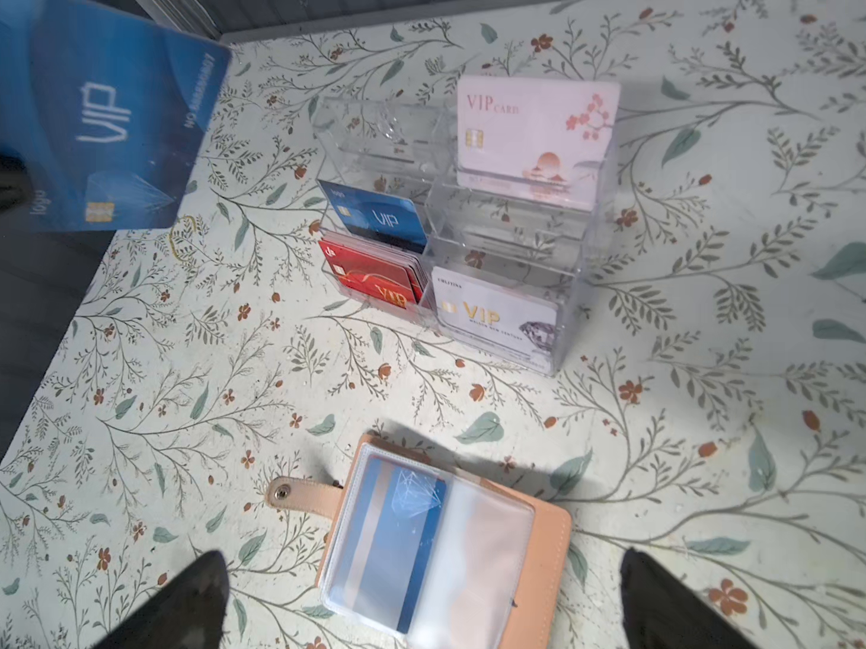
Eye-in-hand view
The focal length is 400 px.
Query: To slide the blue card at [105, 123] away from the centre of the photo, which side of it should you push on, right or left?
Result: right
Query: If the gripper's shell got scuffed by the blue card at [105, 123], which side, left or right in the camera's view, would the scuff most likely be on?
Result: left
